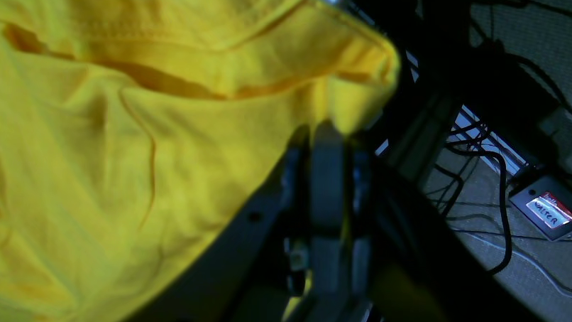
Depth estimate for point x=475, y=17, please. 0.583 m.
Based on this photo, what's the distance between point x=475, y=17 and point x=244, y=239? 0.634 m.
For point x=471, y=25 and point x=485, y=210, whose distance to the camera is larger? Point x=485, y=210.
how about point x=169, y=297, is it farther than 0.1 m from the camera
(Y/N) N.
